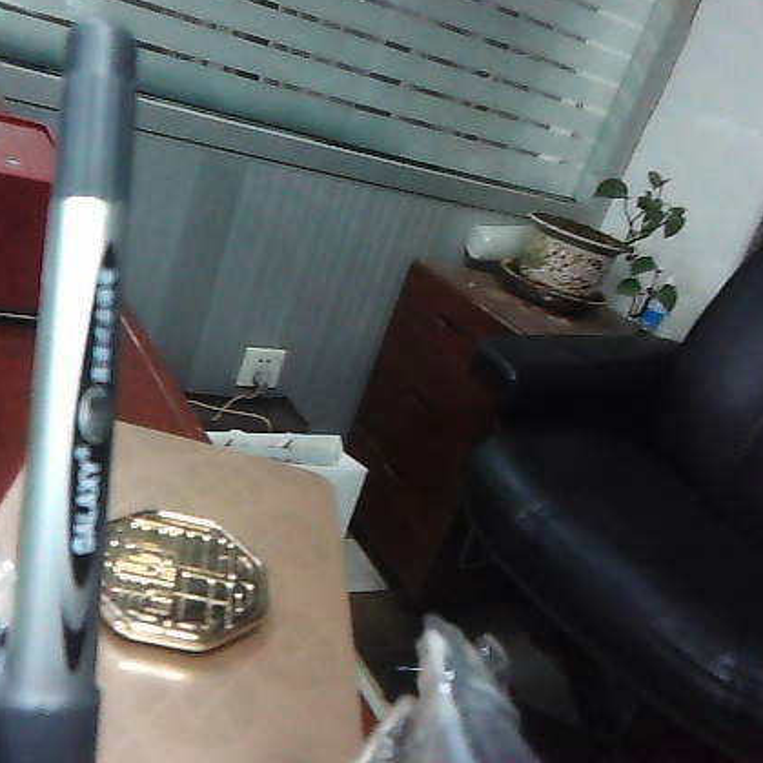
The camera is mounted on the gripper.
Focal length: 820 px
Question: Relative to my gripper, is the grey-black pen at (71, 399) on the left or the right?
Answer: Left.

